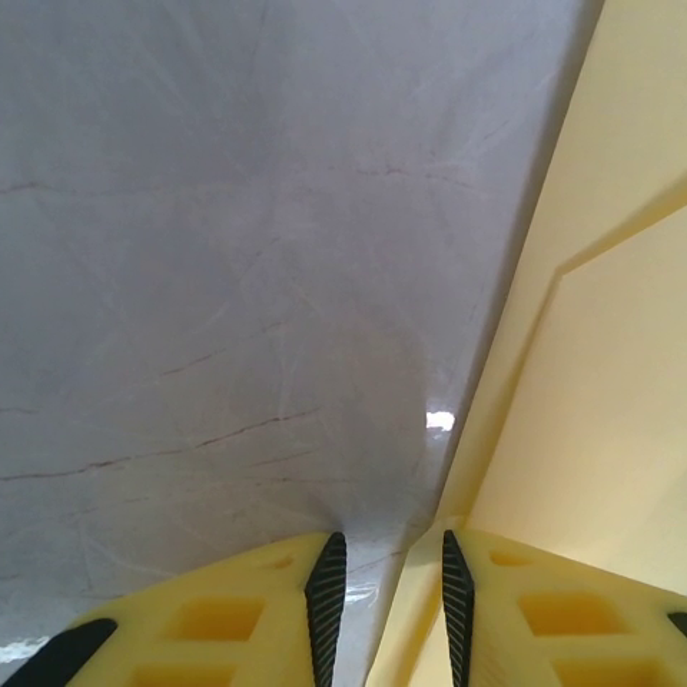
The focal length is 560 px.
side shift to align with the yellow paper sheet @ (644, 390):
Right by 4.5 centimetres.
the yellow paper sheet depth along approach from fingertips:
1.7 centimetres.
